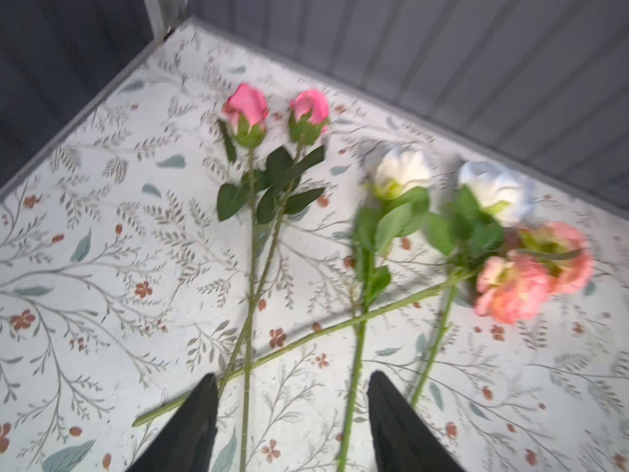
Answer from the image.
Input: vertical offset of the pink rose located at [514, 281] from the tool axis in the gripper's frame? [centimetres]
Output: 5.9 cm down.
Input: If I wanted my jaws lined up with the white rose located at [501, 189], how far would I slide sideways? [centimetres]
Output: 23.6 cm to the right.
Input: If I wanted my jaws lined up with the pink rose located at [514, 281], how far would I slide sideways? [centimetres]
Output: 21.0 cm to the right.
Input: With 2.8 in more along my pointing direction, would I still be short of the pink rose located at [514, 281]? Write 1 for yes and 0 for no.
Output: 1
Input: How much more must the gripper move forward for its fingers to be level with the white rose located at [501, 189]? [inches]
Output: 8.8 in.
